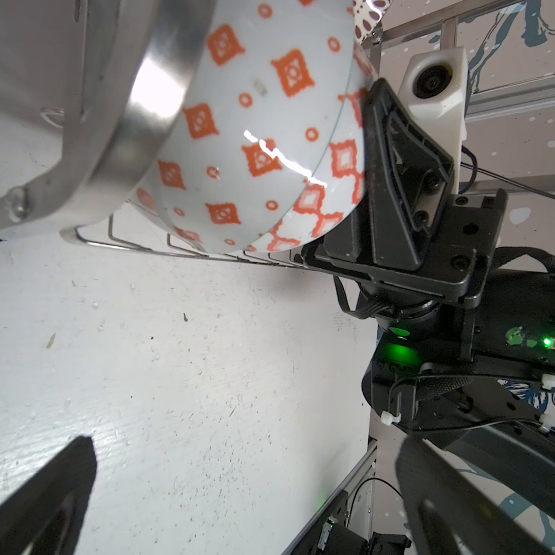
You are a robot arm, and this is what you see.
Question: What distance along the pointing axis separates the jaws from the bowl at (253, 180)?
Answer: 4 cm.

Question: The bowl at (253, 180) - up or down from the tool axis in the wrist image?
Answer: Up.

